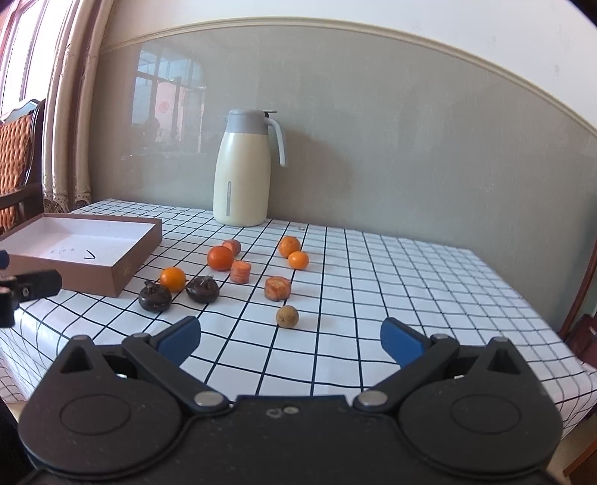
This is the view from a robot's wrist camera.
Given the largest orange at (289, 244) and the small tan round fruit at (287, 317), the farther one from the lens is the largest orange.
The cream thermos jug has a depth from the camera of 59.3 cm.
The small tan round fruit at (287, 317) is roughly 2.7 cm across.
